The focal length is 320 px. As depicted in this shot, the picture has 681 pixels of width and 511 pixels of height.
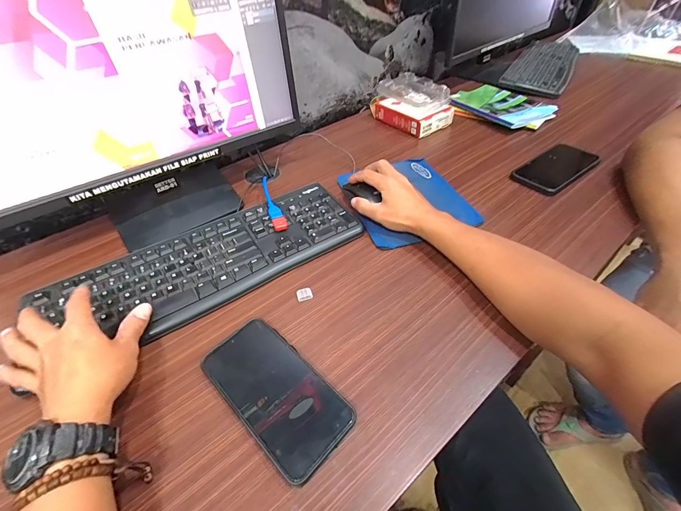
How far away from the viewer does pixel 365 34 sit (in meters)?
0.738

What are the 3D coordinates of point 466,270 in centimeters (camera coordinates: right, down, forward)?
(15.3, 1.8, 39.1)

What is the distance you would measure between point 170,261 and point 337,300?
234 mm

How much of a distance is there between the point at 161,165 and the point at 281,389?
1.266 feet

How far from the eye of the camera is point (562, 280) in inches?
12.75

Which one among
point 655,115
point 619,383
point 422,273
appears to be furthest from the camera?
point 655,115

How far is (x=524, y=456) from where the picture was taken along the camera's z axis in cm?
48.3

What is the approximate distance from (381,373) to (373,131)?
585 mm

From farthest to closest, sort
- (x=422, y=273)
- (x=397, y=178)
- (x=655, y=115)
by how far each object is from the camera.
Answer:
1. (x=655, y=115)
2. (x=397, y=178)
3. (x=422, y=273)

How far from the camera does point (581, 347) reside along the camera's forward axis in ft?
0.977

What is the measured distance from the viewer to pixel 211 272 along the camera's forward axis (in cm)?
42.3

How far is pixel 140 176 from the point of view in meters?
0.486

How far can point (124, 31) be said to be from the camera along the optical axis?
39.1 cm

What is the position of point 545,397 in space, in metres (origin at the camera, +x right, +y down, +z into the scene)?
(0.639, 0.442, 1.004)

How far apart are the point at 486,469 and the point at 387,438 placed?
1.015ft

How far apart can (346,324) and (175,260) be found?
25.1 centimetres

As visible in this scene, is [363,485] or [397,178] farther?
[397,178]

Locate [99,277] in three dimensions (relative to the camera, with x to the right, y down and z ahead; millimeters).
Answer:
(-316, 29, 422)

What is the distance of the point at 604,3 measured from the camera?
3.733 ft

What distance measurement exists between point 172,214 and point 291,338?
1.039ft

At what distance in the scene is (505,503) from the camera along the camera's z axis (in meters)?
0.464

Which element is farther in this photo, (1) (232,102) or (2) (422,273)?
(1) (232,102)

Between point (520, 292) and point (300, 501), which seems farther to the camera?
point (520, 292)
